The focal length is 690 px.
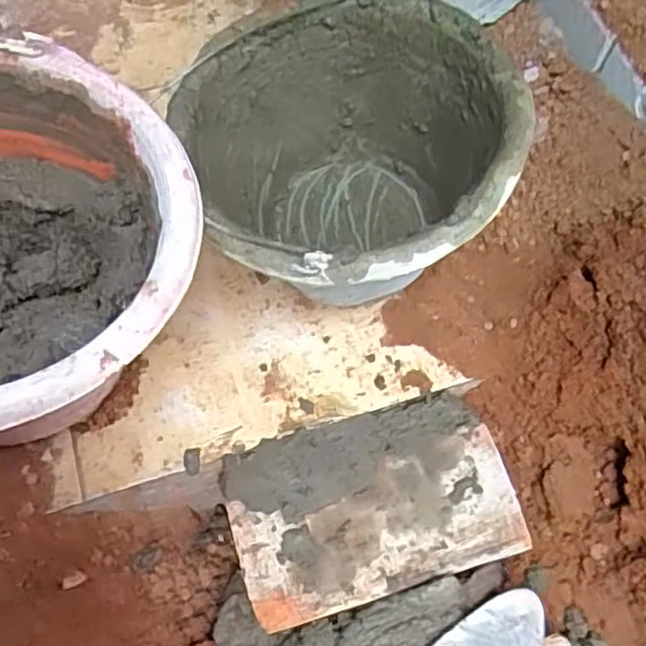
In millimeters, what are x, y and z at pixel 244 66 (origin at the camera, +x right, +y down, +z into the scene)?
(-62, -206, 547)

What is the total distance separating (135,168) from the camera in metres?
0.493

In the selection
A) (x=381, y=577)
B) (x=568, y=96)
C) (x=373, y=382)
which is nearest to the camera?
(x=381, y=577)

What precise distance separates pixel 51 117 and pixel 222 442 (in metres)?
0.284

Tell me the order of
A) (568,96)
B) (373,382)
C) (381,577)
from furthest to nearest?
1. (568,96)
2. (373,382)
3. (381,577)

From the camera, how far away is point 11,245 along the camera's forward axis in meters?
0.535

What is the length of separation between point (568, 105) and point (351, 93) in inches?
8.43

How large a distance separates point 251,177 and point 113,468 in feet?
0.881

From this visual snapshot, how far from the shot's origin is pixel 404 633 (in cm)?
51.8

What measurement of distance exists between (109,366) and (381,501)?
262 millimetres

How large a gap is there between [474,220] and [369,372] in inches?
7.57

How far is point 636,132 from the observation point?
61.0 centimetres

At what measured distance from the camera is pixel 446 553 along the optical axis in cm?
53.7

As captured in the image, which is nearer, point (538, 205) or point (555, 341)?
point (555, 341)

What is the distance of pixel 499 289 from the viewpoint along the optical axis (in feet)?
2.018

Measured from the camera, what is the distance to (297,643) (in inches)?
21.15

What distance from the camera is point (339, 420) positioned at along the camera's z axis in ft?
1.885

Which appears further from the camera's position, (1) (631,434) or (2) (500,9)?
(2) (500,9)

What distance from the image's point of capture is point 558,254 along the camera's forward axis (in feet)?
1.990

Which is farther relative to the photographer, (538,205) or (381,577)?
(538,205)

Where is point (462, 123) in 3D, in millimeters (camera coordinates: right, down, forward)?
(113, -161, 554)

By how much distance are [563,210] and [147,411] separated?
0.407 metres

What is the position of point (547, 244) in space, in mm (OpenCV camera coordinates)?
(201, -70, 620)
